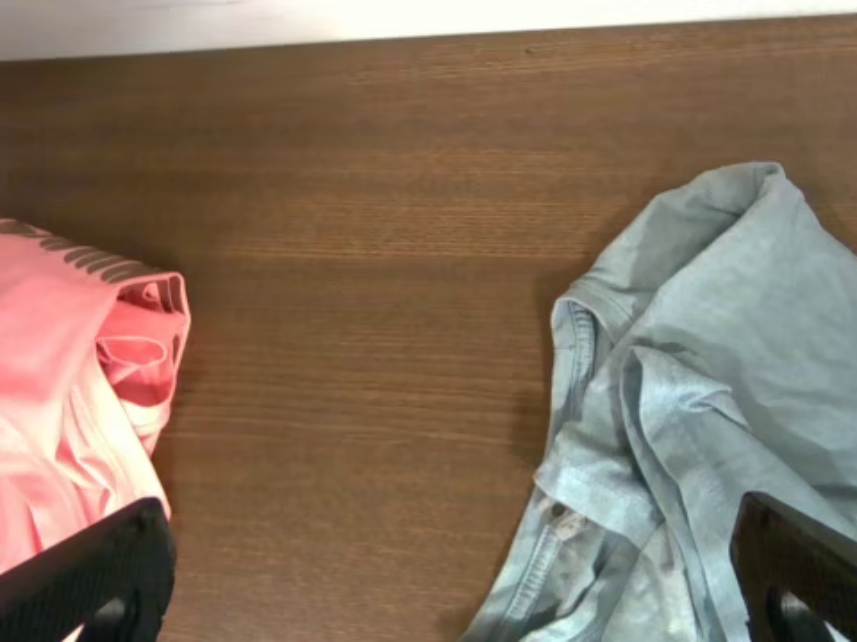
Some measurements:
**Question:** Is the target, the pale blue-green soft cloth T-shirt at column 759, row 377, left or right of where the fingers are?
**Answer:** right

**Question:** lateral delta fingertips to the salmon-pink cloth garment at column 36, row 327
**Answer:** 21.0cm left

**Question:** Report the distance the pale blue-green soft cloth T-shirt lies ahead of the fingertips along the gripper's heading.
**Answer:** 17.4cm

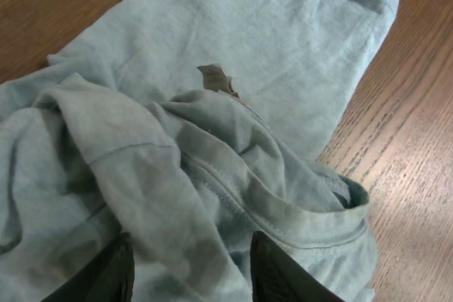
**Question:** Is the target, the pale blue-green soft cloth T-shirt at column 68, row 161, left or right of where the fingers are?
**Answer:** left

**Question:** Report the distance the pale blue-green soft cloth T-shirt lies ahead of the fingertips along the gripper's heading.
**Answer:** 2.6cm

